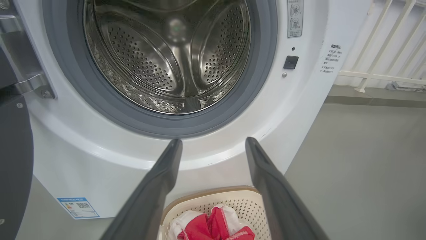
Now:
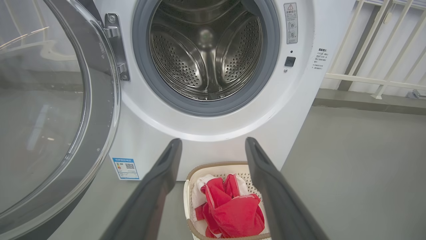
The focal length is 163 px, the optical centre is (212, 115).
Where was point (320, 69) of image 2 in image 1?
[330, 73]
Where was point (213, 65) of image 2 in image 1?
[188, 64]
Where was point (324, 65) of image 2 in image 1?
[335, 67]
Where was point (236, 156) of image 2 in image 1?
[223, 182]
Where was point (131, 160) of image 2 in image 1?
[83, 198]
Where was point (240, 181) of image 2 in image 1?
[228, 213]
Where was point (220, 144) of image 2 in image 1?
[201, 171]
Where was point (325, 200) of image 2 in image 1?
[324, 217]
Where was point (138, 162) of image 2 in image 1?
[93, 201]
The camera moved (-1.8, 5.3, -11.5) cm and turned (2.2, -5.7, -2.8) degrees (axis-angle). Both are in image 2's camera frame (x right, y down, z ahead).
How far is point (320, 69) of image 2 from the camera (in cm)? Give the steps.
Same point in image 1: (330, 73)
Lens distortion: small
Without the rotation = (330, 73) rotated by (-2.2, 5.7, 2.8) degrees = (357, 83)
Disparity in x = 357 - 320 = 37 px
Pixels from centre = 357 - 212 = 145 px
Depth = (focal length * move right - pixels from centre * move ahead) / disparity = (163 * (-1.8) - 145 * (-11.5)) / 37 = (-293.4 - (-1667.5)) / 37 = 1374.1 / 37 = 37.1 cm
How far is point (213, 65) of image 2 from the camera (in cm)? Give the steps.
Same point in image 1: (188, 64)
Lens distortion: small
Without the rotation = (188, 64) rotated by (-2.2, 5.7, 2.8) degrees = (207, 71)
Disparity in x = 207 - 213 = -6 px, too small to triangulate
Estimated depth ~ 65.8 cm
